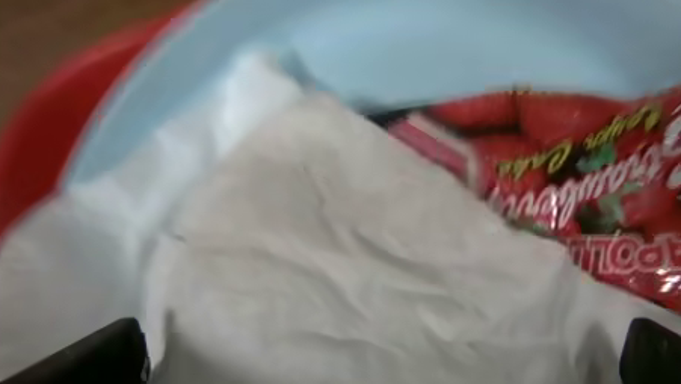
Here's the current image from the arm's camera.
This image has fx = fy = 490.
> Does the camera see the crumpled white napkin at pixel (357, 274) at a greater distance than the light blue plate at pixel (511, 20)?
No
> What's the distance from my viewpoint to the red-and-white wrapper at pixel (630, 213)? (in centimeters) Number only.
9.9
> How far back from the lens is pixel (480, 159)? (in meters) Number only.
0.109
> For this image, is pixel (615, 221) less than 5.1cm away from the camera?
No
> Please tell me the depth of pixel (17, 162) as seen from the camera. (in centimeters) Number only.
14.4
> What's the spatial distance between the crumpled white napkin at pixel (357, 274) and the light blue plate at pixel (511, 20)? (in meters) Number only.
0.077
